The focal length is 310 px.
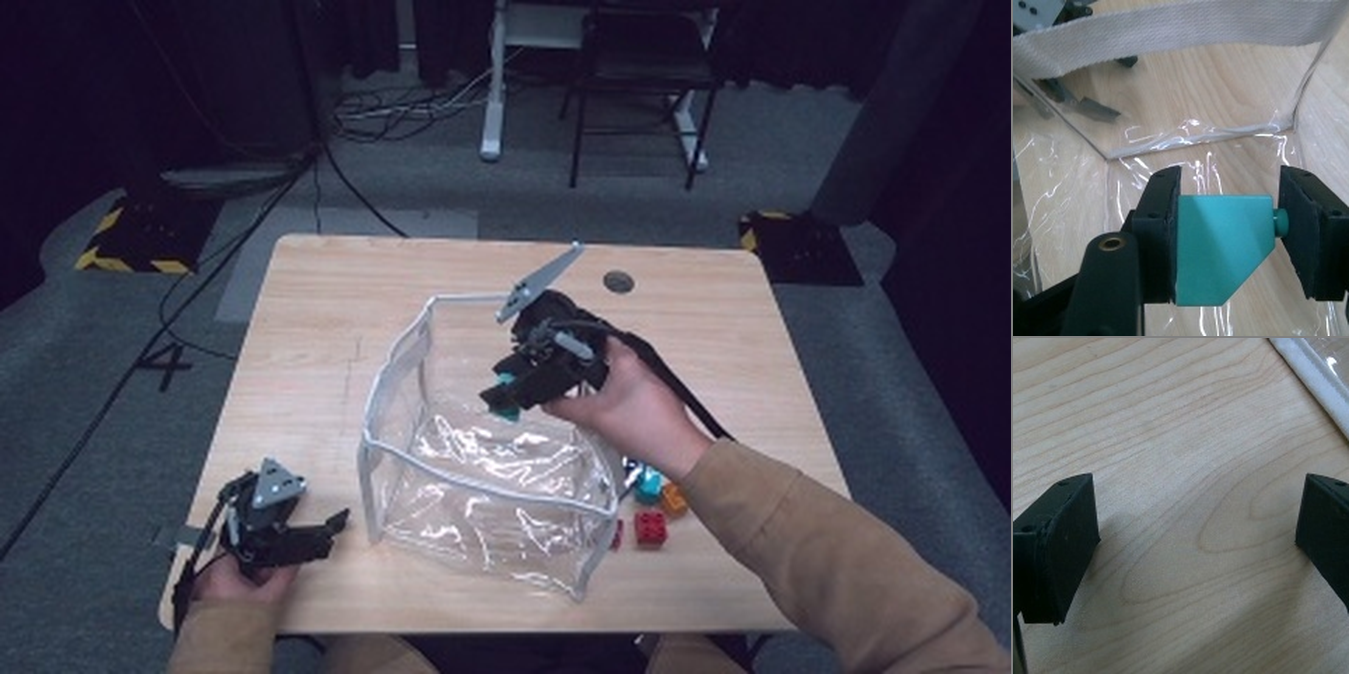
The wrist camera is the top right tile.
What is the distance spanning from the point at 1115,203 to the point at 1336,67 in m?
0.27

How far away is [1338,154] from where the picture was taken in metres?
0.28

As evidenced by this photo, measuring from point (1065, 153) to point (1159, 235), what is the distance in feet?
0.94

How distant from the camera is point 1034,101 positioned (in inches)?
12.49

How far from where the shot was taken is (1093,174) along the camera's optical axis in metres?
0.32

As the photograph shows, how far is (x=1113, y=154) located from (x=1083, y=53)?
0.15 meters

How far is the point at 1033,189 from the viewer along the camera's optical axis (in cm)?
32.6

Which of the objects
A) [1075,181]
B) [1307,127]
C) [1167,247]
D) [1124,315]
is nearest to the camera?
[1124,315]

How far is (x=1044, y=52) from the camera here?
16.0cm

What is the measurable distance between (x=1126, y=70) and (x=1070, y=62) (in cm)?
19.3

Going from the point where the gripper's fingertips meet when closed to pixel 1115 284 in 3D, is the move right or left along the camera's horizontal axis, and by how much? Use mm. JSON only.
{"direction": "left", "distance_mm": 29}

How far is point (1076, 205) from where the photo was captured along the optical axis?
312 mm

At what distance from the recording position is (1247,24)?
0.16 m

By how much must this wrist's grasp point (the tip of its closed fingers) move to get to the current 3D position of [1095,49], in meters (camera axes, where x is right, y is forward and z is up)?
(-0.066, 0.064, 0.073)

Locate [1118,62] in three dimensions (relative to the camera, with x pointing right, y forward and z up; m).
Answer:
(-0.071, 0.357, 0.122)

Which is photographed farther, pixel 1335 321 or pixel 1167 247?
pixel 1335 321

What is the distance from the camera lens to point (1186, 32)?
0.577 feet

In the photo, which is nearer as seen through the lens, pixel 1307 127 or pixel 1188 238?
pixel 1188 238

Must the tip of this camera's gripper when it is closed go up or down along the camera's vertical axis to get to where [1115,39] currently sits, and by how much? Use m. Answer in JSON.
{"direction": "up", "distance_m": 0.080}

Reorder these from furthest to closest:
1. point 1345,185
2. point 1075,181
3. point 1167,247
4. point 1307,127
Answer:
point 1075,181 → point 1307,127 → point 1345,185 → point 1167,247

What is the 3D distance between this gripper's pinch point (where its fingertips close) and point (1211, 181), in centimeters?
18.7

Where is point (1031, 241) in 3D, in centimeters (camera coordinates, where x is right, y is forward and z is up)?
(-14.5, 30.8, -7.2)

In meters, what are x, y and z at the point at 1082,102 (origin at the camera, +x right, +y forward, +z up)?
(-0.097, 0.310, 0.065)

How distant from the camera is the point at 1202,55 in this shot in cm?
34.8

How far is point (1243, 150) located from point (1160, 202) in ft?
0.77

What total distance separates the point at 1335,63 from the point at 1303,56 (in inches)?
1.37

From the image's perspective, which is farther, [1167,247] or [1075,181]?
[1075,181]
